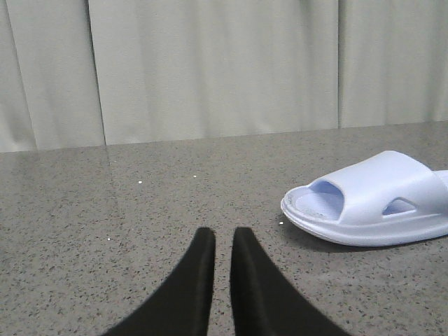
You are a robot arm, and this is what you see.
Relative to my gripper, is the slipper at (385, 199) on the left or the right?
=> Right
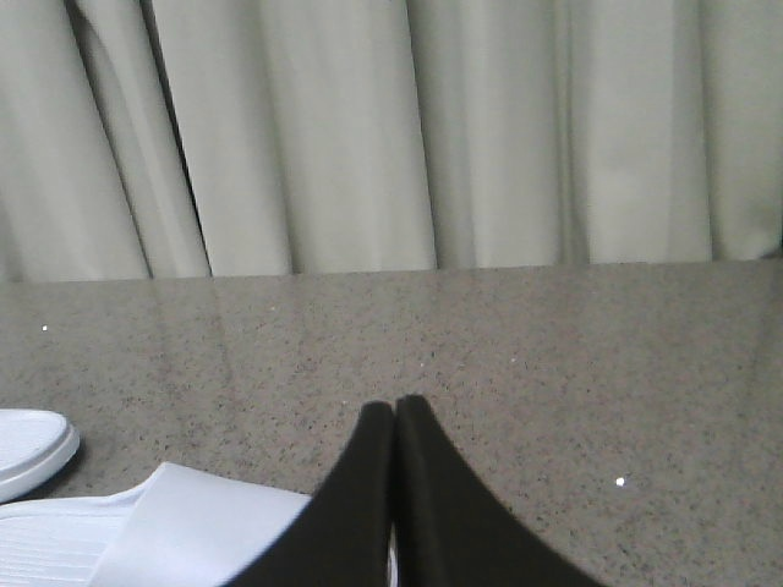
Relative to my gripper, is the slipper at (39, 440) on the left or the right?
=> Left
